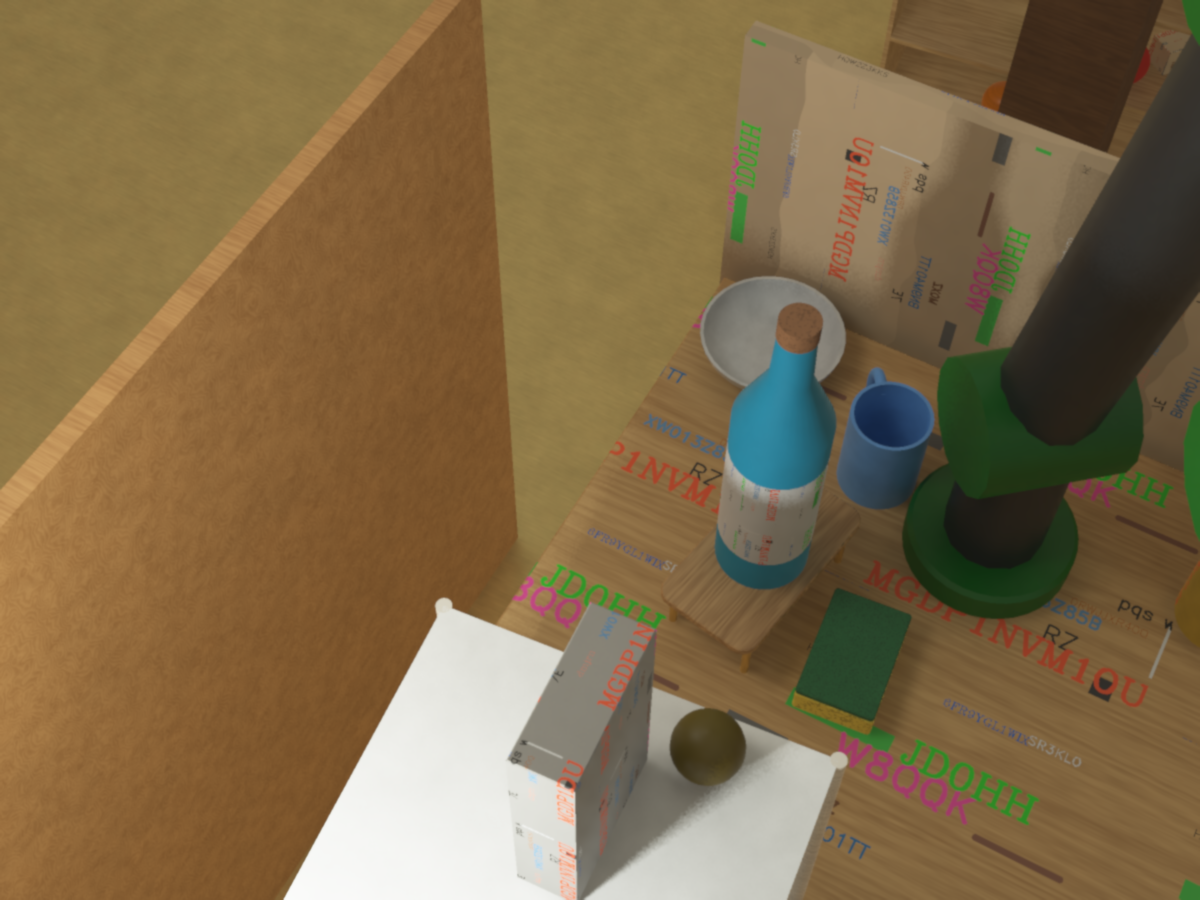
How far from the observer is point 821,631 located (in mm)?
1356

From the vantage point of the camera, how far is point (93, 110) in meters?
2.708

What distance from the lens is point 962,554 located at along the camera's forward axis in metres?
1.389

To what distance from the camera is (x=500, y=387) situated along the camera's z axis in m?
1.961

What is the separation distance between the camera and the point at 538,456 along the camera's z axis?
2.348 metres

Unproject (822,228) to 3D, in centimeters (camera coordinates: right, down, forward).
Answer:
(19.8, -19.7, 149.8)

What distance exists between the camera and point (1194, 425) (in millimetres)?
853

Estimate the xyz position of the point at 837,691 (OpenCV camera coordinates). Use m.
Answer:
(0.187, 0.190, 1.327)

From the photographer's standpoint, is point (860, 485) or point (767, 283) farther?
point (767, 283)

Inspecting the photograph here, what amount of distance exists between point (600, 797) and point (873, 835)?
45.8 cm

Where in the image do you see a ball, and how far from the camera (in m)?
[707, 747], 0.974 m

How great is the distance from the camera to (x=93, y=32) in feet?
9.207

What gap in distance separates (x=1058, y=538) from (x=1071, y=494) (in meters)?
0.079

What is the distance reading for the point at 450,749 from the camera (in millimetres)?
1019

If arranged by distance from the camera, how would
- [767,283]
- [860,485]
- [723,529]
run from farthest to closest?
[767,283] > [860,485] > [723,529]

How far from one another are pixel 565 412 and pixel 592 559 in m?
0.974

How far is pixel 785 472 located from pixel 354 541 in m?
0.683

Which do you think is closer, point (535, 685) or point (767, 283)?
point (535, 685)

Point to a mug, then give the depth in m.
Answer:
(889,426), 1.464 m
